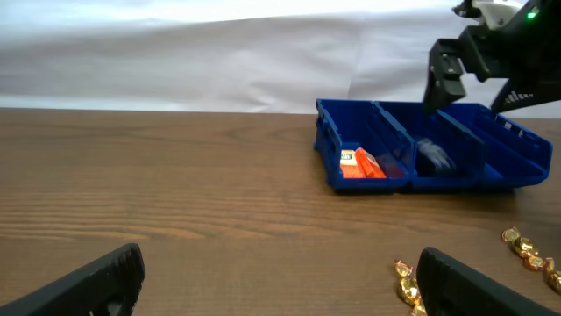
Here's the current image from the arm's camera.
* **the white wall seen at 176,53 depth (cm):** 56
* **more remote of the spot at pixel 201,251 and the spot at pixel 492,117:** spot at pixel 492,117
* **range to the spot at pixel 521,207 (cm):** 39
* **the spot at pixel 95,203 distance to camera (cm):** 36
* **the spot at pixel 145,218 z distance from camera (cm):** 34
